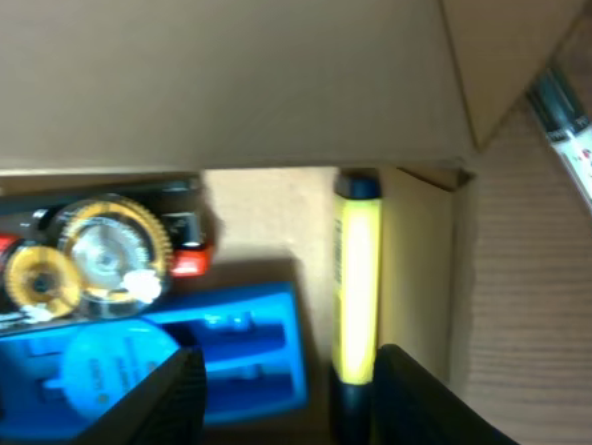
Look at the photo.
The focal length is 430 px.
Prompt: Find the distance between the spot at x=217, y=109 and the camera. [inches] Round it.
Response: 3 inches.

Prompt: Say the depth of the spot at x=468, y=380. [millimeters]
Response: 200 millimeters.

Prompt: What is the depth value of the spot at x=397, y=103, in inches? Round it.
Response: 3 inches.

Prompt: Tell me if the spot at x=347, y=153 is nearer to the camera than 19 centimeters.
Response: Yes.

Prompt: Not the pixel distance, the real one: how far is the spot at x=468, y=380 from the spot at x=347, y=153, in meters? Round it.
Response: 0.16 meters.

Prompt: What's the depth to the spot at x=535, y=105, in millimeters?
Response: 169 millimeters.

